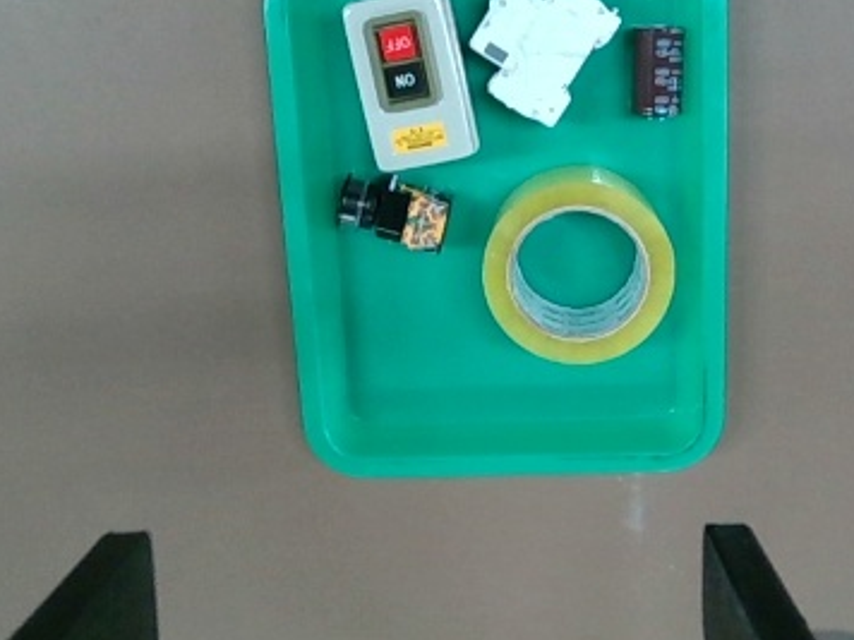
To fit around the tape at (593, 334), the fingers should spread 115mm.
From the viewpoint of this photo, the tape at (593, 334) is 552mm away.
